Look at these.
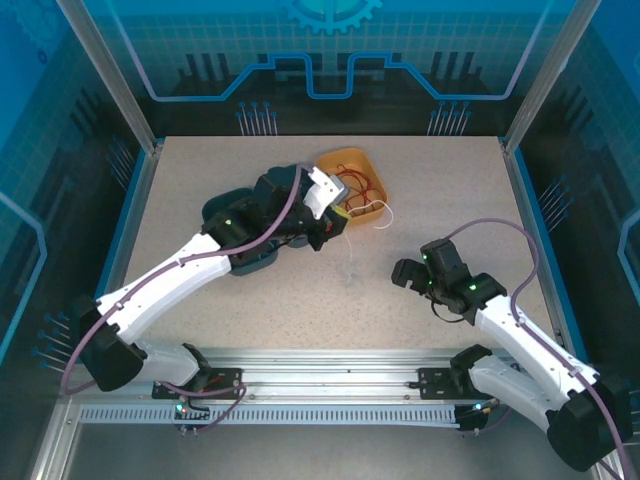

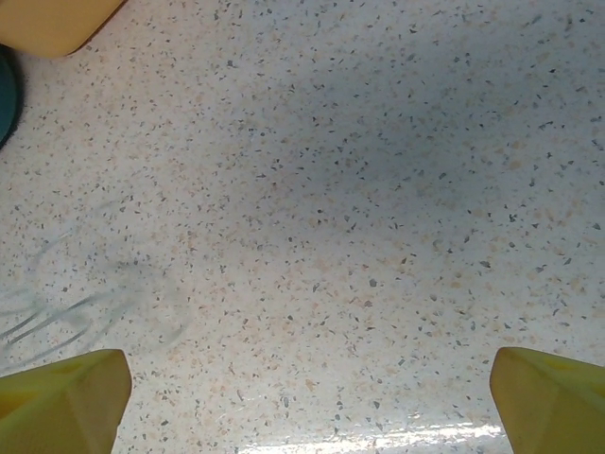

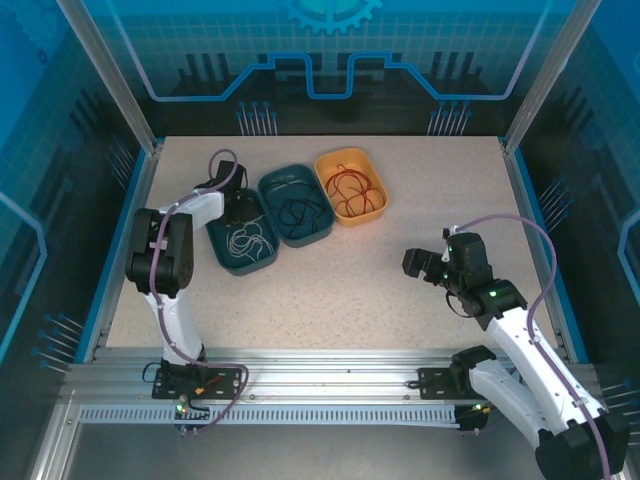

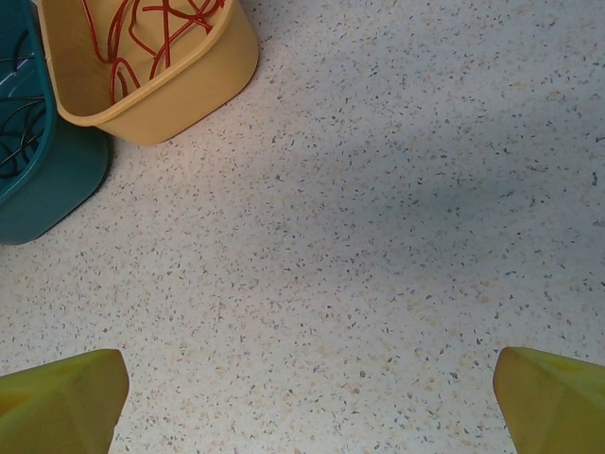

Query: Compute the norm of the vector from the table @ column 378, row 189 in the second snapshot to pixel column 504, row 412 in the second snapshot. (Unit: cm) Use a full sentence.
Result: The table @ column 378, row 189 in the second snapshot and pixel column 504, row 412 in the second snapshot sit about 11.0 centimeters from each other.
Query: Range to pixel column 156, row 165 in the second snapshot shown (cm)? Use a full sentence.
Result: The depth at pixel column 156, row 165 in the second snapshot shown is 22.2 centimeters.
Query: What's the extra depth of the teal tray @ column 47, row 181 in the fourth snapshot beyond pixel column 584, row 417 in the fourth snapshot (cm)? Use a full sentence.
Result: The range offset of the teal tray @ column 47, row 181 in the fourth snapshot beyond pixel column 584, row 417 in the fourth snapshot is 21.4 centimeters.
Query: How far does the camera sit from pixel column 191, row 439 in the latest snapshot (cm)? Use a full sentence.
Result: Pixel column 191, row 439 in the latest snapshot has a depth from the camera of 24.2 centimeters.
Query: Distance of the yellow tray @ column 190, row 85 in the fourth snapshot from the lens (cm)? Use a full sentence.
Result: Relative to the camera, the yellow tray @ column 190, row 85 in the fourth snapshot sits at a depth of 26.1 centimeters.
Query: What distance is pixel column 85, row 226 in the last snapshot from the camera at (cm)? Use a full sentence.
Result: The camera sees pixel column 85, row 226 in the last snapshot at a depth of 32.5 centimeters.
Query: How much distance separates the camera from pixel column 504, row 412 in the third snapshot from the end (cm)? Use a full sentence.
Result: The depth of pixel column 504, row 412 in the third snapshot from the end is 8.9 centimeters.
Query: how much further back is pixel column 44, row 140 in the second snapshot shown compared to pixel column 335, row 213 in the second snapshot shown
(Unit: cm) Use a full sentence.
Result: The depth of pixel column 44, row 140 in the second snapshot shown exceeds that of pixel column 335, row 213 in the second snapshot shown by 7.0 centimeters.
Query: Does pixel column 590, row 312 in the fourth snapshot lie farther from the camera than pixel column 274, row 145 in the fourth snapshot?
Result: No.
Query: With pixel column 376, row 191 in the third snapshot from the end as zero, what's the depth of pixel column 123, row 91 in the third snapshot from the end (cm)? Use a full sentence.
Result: Taking pixel column 376, row 191 in the third snapshot from the end as the reference, pixel column 123, row 91 in the third snapshot from the end is farther away by 5.5 centimeters.
